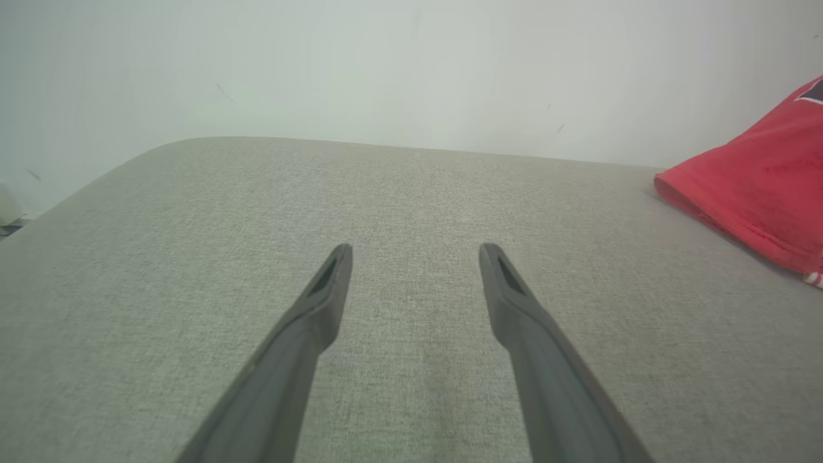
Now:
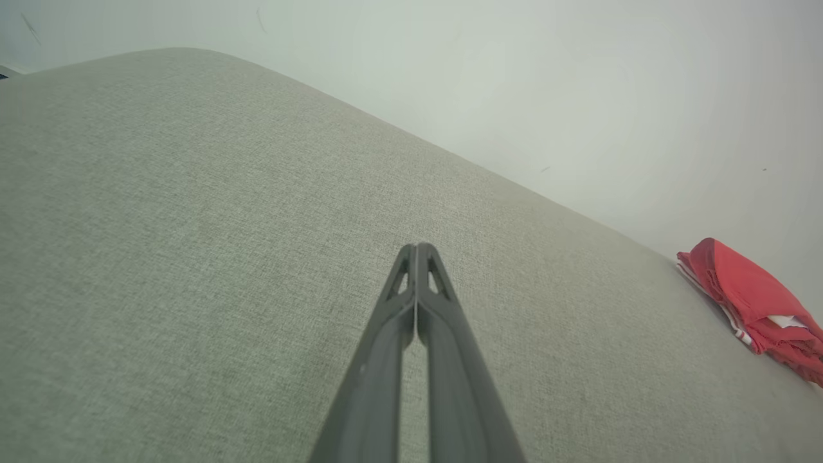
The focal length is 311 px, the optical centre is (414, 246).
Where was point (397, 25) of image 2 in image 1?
[351, 42]
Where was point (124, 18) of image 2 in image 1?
[106, 138]
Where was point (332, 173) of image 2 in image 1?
[319, 231]
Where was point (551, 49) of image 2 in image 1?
out of view
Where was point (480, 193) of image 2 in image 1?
[495, 188]
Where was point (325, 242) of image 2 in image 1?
hidden
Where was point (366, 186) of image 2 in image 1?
[361, 231]
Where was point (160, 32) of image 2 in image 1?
[141, 139]
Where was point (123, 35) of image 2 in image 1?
[111, 153]
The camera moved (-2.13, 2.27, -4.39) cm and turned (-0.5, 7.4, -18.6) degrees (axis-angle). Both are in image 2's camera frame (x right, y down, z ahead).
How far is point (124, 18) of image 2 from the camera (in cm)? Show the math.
Same point in image 1: (106, 138)
Lens distortion: too large to triangulate
Estimated depth ≈ 51.4 cm
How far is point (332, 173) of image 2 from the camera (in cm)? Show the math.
Same point in image 1: (319, 231)
Lens distortion: small
Without the rotation = (319, 231) rotated by (0.5, -7.4, 18.6) degrees = (285, 190)
Parallax in x = 285 - 332 = -47 px
Pixels from centre = 285 - 414 = -129 px
Depth = (focal length * move right - pixels from centre * move ahead) / parallax = (311 * (-2.13) - (-129) * (-4.39)) / (-47) = (-662.43 - 566.31) / (-47) = -1228.74 / (-47) = 26.1 cm
